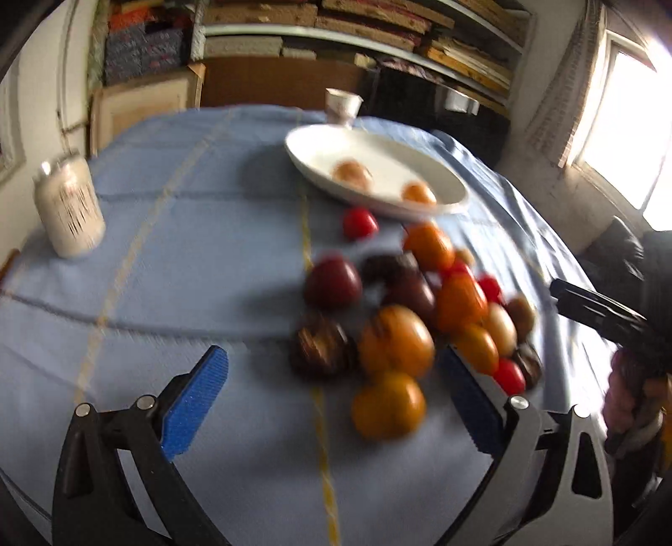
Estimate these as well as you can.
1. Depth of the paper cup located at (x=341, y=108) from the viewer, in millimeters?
449
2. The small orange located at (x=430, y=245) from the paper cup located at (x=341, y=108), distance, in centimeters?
41.0
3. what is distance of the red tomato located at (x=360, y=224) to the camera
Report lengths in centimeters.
22.1
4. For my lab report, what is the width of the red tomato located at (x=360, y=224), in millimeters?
30
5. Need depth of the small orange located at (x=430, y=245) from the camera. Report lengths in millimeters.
198
